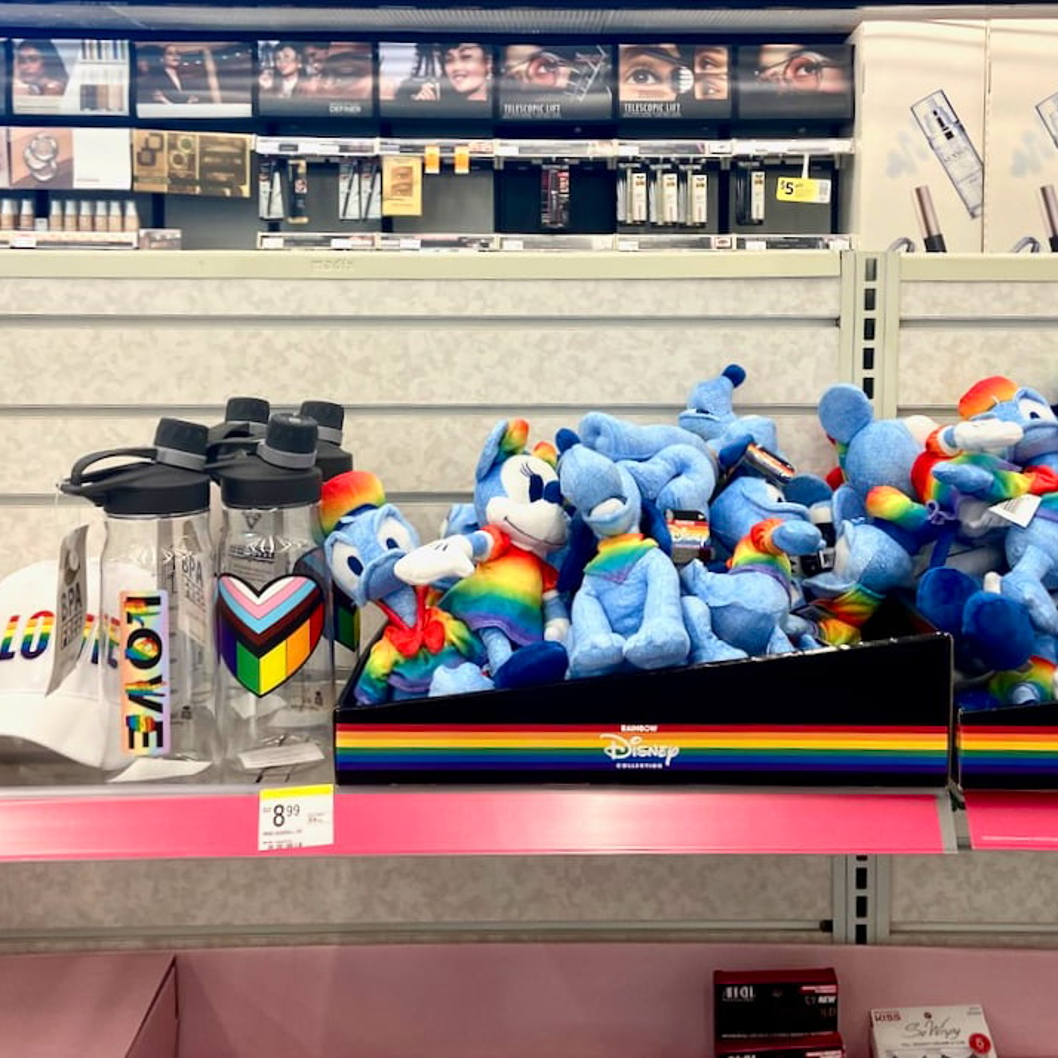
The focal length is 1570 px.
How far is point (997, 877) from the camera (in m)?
1.401
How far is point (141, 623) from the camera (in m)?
1.096
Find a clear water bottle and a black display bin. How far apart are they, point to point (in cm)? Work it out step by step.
Clear water bottle: at (271, 608), depth: about 110.5 cm
Black display bin: at (677, 725), depth: about 102.6 cm
Difference across the image: about 28.4 cm
Depth difference = 110.5 - 102.6 = 7.9 cm
Distance = sqrt(difference across the image^2 + depth difference^2) = sqrt(28.4^2 + 7.9^2) = 29.5 cm
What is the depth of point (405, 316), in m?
1.367
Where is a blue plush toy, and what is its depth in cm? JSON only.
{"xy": [1048, 522], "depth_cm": 113.5}
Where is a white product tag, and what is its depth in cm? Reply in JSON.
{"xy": [71, 605], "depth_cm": 110.3}
